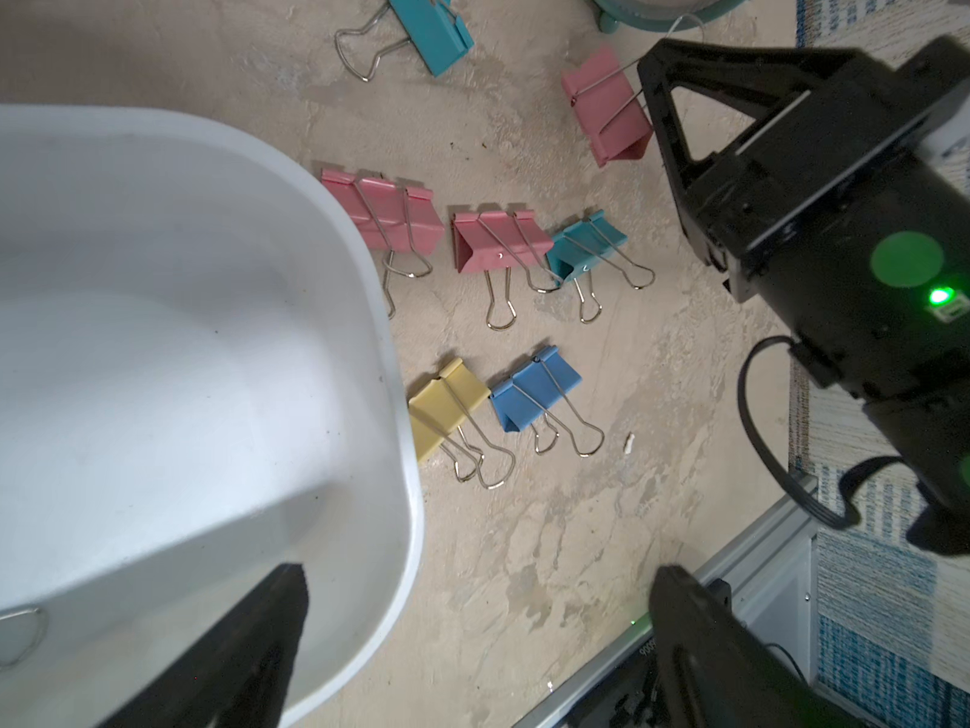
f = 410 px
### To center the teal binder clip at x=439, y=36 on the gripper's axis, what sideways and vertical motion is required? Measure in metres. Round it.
0.02 left, then 0.12 up

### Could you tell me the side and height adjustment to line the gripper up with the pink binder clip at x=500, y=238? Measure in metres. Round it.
0.01 right, then 0.04 up

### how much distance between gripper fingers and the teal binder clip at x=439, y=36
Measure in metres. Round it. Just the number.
0.20

